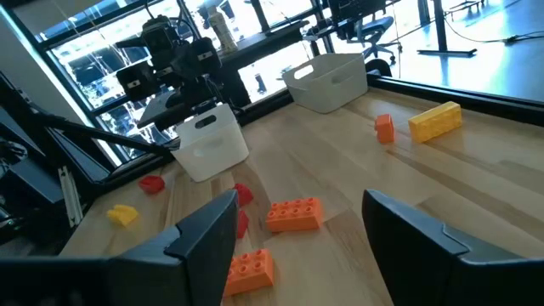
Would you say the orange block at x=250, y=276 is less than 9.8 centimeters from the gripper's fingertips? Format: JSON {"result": false}
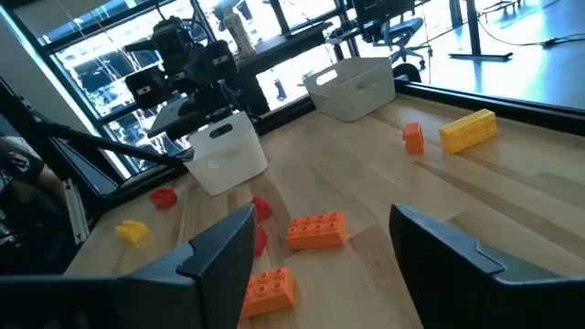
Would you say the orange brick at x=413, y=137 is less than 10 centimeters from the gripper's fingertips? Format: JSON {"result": false}
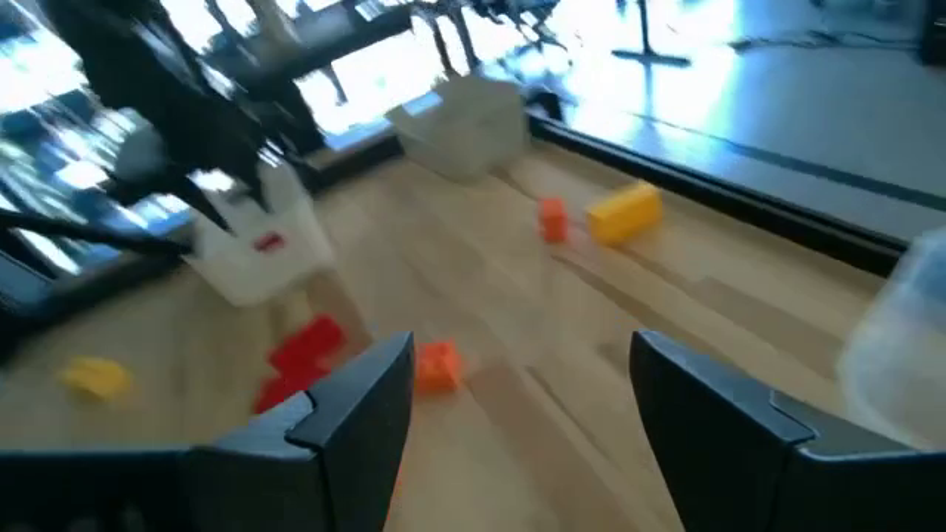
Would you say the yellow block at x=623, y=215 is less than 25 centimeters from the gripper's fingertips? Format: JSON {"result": false}
